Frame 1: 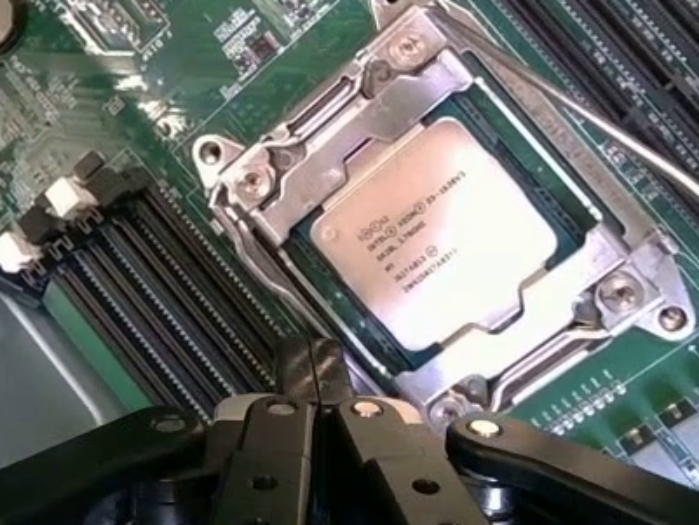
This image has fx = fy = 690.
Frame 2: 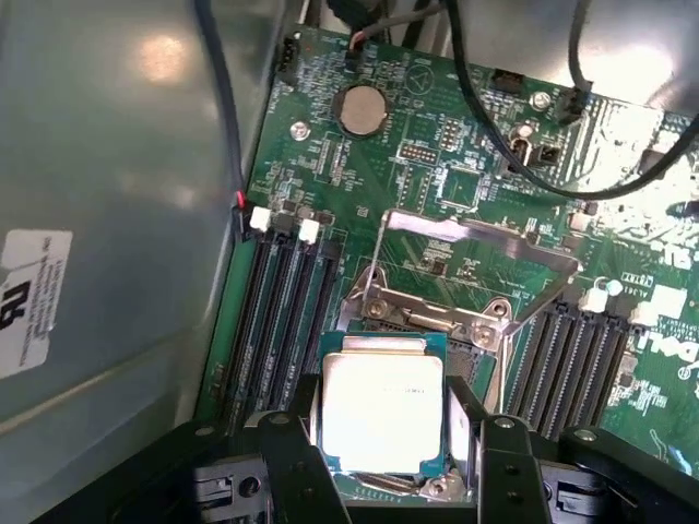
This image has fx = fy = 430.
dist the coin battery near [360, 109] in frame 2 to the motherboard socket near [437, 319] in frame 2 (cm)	9.4
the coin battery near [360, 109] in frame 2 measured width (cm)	2.3
